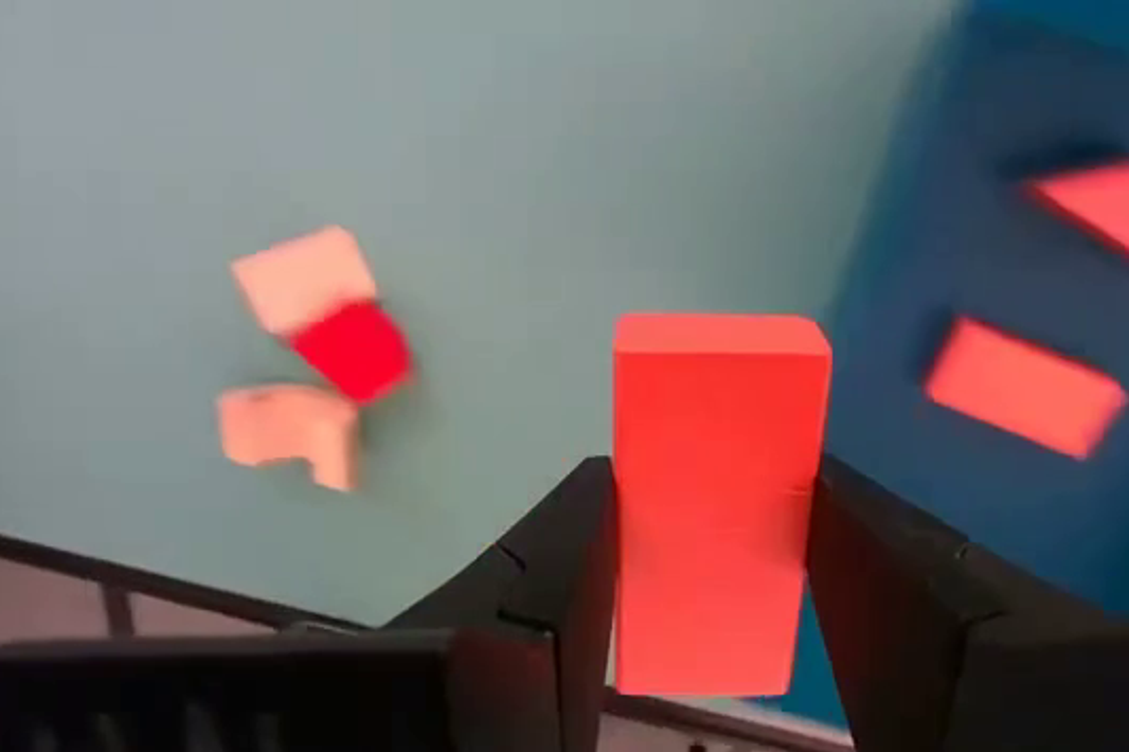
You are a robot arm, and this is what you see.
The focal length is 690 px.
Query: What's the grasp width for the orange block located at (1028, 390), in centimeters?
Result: 3.2 centimeters
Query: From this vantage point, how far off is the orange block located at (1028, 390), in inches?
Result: 9.8 inches
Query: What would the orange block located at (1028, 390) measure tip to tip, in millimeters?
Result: 68 millimeters
